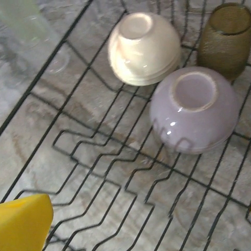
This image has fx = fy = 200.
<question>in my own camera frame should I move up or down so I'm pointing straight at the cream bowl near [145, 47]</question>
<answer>Up</answer>
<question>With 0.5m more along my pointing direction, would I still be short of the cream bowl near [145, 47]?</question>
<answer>No</answer>
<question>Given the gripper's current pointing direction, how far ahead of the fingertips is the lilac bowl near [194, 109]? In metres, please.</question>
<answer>0.133m</answer>
